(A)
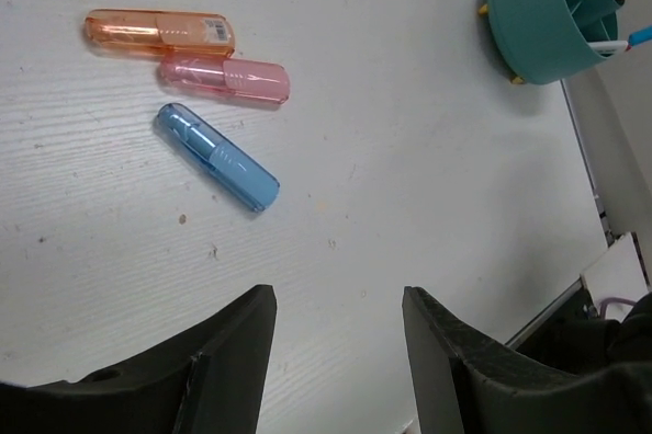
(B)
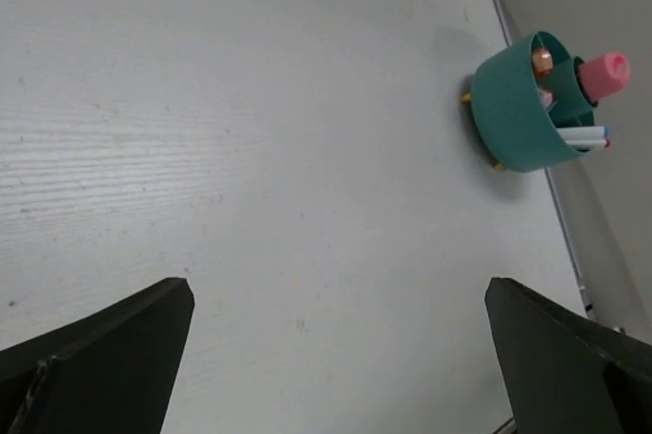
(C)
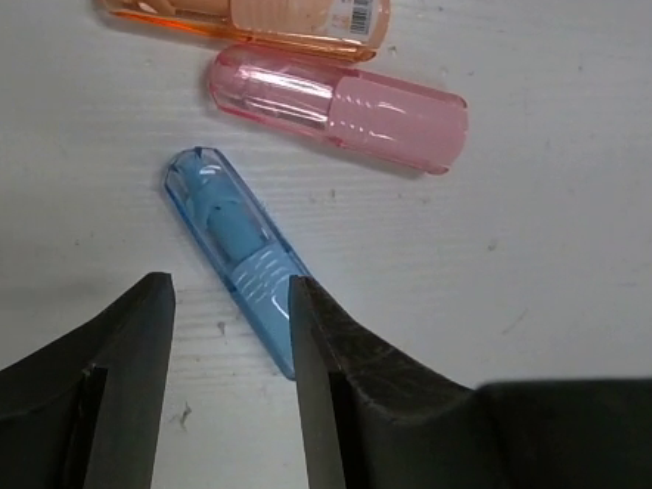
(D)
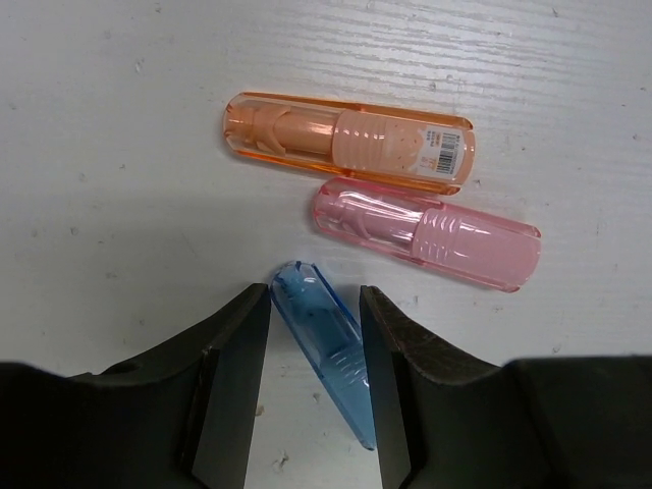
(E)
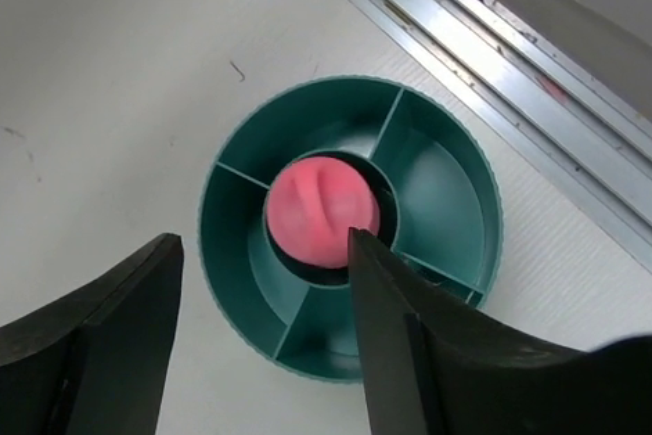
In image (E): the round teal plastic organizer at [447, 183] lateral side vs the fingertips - Right
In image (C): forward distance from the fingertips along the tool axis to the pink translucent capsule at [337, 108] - 5 centimetres
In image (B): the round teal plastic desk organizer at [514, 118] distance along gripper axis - 35 centimetres
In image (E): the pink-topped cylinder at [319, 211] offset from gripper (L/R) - Right by 2 centimetres
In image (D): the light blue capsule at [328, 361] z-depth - 15 centimetres
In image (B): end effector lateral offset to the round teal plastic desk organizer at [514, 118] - Right by 17 centimetres
